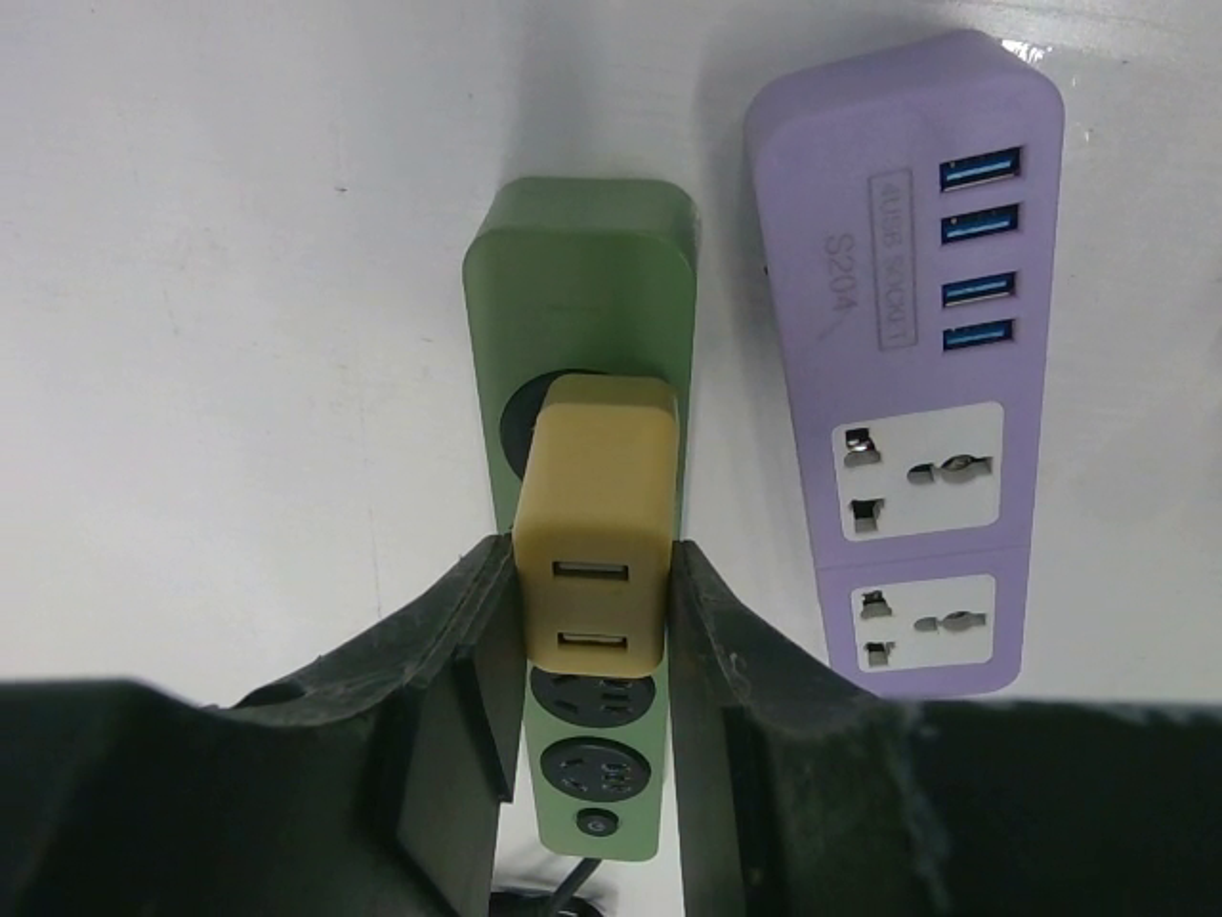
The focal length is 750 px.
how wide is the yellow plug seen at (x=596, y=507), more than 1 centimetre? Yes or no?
yes
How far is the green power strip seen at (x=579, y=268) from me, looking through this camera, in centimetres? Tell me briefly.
The camera is separated from the green power strip seen at (x=579, y=268) by 13.1 centimetres.
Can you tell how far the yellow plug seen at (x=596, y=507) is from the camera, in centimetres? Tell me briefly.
From the viewpoint of this photo, the yellow plug seen at (x=596, y=507) is 11.4 centimetres away.
